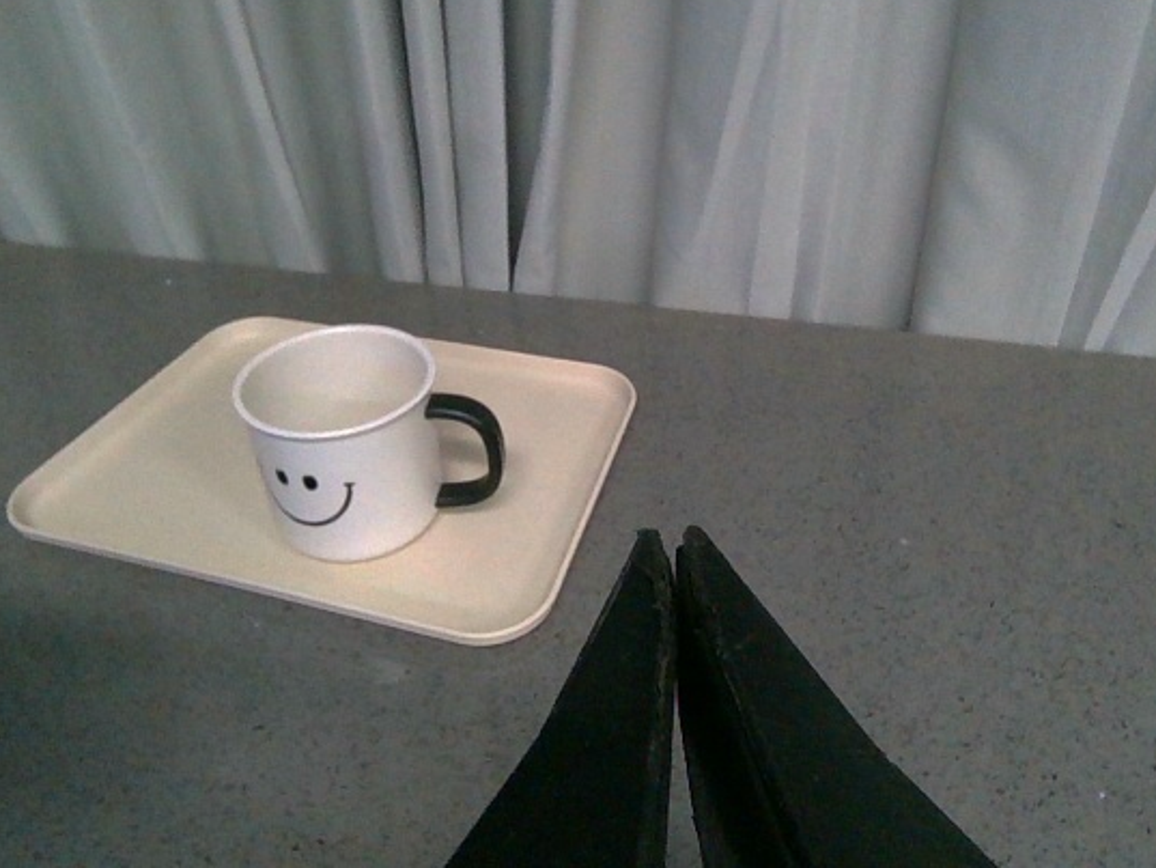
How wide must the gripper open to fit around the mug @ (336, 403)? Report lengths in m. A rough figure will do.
Around 0.11 m.
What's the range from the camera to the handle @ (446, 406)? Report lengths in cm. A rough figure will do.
Around 42 cm.
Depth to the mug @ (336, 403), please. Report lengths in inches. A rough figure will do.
Around 19 in.
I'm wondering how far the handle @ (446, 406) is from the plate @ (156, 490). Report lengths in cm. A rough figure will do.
Around 20 cm.
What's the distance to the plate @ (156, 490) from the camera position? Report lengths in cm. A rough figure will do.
Around 48 cm.
